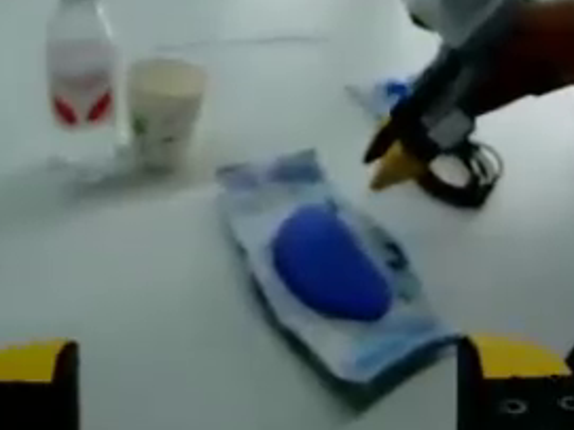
To get the paper cup out of the picture by the shortest sideways route, do I slide it left or right?
Answer: left
Is a right pan the correct fix for the bottle at (81, 54) being off-centre?
Answer: no
